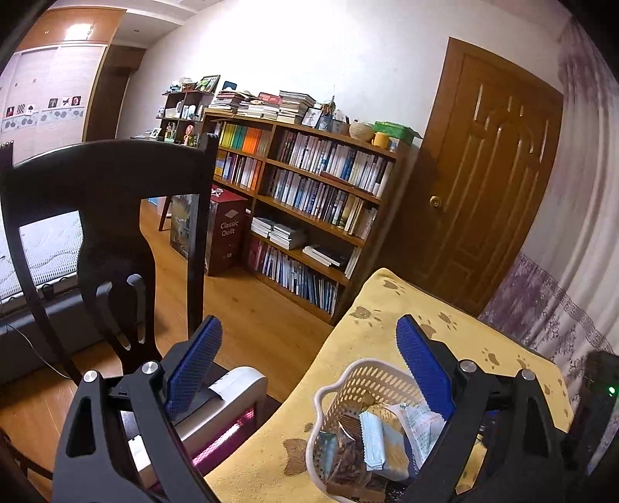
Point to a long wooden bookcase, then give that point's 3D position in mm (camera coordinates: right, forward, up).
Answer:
(309, 201), at (15, 1469, 323)

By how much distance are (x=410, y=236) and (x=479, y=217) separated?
46.8 cm

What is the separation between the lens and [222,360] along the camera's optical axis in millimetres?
1049

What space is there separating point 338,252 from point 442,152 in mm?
935

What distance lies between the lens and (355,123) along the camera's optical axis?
114.8 centimetres

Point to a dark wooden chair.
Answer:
[108, 216]

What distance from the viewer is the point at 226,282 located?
1590 millimetres

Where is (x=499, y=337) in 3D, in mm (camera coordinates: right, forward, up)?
(547, 480, -241)

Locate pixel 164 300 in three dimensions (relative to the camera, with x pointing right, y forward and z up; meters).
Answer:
(-0.859, 1.230, -0.286)

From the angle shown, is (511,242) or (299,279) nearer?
(511,242)

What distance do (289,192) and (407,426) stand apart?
1.479 m

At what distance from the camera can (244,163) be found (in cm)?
165.8

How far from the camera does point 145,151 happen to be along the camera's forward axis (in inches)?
11.28

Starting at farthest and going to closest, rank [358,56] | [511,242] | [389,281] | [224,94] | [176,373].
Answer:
[224,94]
[358,56]
[511,242]
[389,281]
[176,373]

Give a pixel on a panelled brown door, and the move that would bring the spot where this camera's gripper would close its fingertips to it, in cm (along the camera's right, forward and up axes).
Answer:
(491, 174), offset (107.9, 89.3, 49.7)

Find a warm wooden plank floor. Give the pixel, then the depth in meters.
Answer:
[247,309], 1.426 meters

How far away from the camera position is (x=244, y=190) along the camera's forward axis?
161.9cm

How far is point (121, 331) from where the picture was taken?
13.30 inches

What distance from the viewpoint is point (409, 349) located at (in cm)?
9.3

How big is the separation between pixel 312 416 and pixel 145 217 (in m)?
2.480
